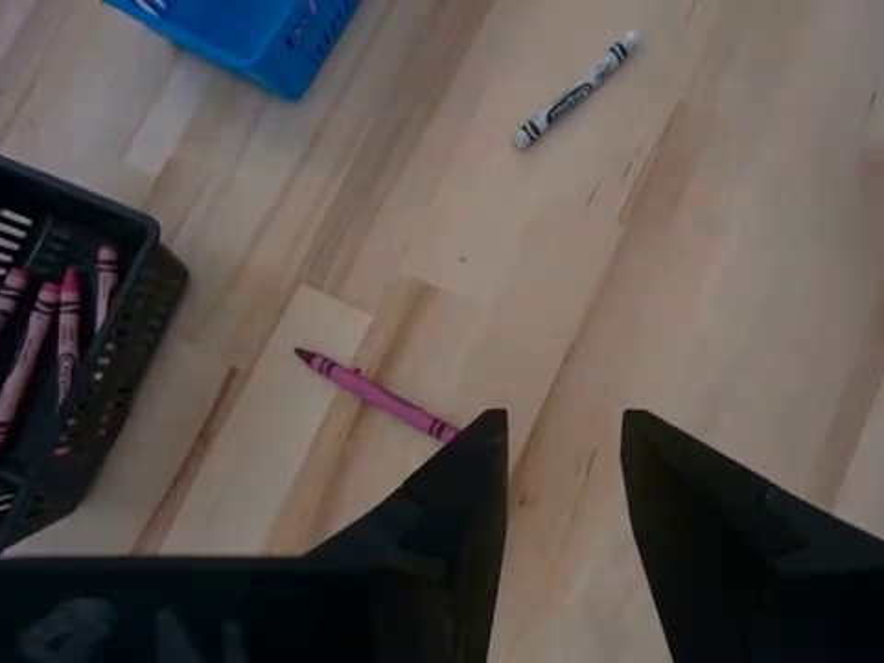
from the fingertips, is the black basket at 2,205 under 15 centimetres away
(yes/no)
no

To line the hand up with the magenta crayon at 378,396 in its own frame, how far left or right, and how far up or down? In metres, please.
Go 0.078 metres left and 0.067 metres down.

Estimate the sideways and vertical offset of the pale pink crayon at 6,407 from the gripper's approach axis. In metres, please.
You'd move 0.257 metres left and 0.073 metres down.

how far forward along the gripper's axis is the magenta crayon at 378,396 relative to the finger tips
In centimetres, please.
Looks like 15.9 centimetres.

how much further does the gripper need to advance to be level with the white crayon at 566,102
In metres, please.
Approximately 0.223 metres.

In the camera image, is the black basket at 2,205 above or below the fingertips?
The black basket at 2,205 appears above the fingertips in the camera image.

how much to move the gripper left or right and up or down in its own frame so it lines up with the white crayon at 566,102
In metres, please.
You'd move 0.012 metres right and 0.064 metres up.

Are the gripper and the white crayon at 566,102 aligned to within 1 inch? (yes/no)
no

